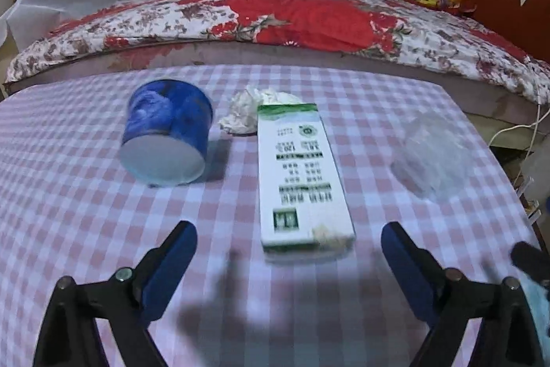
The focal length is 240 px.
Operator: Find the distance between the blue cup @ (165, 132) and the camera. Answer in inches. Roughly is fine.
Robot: 6 inches
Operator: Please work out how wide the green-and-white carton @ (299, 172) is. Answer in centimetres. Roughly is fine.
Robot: 5 centimetres
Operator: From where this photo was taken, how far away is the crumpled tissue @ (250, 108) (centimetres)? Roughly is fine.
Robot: 21 centimetres
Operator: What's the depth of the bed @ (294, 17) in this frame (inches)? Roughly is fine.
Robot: 14 inches
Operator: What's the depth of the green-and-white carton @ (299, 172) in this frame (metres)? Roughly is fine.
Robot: 0.16 metres
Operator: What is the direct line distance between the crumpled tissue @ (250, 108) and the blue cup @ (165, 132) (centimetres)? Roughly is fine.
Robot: 9 centimetres
